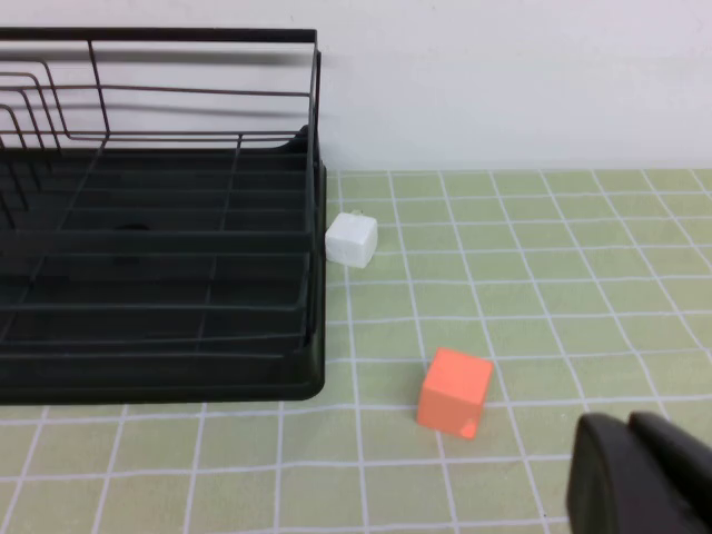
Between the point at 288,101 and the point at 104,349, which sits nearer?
the point at 104,349

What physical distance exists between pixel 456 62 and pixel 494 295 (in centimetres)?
23.9

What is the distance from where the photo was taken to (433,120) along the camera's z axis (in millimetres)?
644

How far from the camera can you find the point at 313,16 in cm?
58.0

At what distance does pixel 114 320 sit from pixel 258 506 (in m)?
0.157

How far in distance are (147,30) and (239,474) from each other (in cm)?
38.0

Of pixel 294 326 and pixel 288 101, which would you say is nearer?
pixel 294 326

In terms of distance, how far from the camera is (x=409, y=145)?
2.150 ft

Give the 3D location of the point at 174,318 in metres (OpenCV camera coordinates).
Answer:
(-0.116, 0.024, 0.437)

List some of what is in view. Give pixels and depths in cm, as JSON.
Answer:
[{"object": "orange cube", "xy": [455, 392], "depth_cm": 38.6}]

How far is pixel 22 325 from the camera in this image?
43.1 centimetres

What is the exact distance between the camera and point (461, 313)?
477mm

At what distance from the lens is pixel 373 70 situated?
61.2cm

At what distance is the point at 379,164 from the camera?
661mm

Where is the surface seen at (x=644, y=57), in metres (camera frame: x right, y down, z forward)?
(0.264, -0.204, 0.618)

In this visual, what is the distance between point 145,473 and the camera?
1.225 ft

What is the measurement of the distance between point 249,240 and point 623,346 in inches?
10.38

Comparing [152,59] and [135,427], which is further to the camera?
[152,59]
